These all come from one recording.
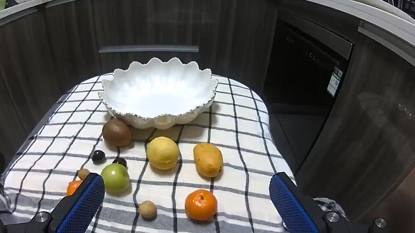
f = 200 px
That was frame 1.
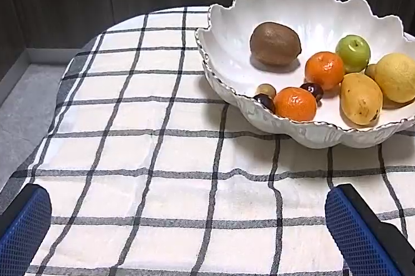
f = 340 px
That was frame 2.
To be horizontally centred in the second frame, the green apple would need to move left.
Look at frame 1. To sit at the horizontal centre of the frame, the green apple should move right.
